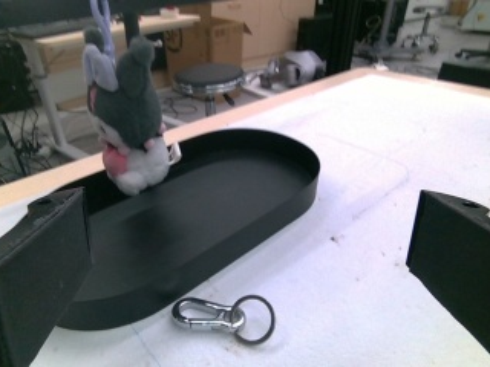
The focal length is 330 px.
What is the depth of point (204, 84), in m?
1.334
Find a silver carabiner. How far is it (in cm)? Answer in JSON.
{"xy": [228, 320], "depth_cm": 21.3}
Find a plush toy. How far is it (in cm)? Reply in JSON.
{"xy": [121, 95], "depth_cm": 24.5}
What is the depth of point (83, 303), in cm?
20.1
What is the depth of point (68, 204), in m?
0.080
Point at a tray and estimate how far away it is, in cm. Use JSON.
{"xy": [173, 233], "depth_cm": 29.4}
